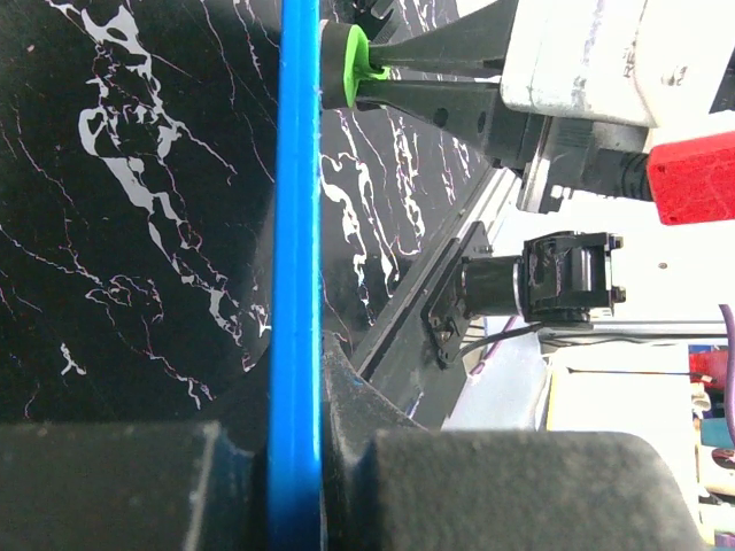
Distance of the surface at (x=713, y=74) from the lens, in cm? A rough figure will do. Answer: 12
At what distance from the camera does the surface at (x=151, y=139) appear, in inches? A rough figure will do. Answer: 9
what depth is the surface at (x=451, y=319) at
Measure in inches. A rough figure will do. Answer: 20
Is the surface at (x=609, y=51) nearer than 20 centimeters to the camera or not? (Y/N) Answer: Y.
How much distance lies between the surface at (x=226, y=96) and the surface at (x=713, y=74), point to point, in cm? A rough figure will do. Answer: 23
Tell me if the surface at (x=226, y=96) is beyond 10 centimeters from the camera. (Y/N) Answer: Y.
